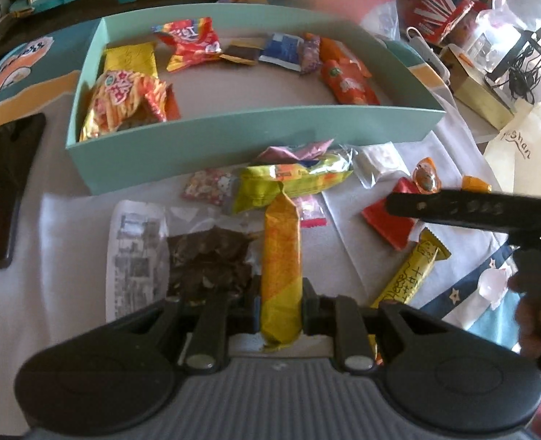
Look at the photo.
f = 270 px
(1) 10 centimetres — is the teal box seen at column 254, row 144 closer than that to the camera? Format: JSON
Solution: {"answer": false}
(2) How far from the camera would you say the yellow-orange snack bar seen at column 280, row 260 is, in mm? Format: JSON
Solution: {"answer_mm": 127}
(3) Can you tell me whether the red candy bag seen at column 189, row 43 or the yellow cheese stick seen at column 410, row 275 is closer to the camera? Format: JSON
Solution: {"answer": "yellow cheese stick"}
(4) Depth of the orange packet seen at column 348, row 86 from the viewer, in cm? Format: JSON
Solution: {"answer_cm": 28.2}
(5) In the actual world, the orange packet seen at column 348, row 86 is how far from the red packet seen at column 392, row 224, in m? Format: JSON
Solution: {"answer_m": 0.173}
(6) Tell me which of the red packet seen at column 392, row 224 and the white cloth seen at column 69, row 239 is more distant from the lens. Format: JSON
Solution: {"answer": "red packet"}
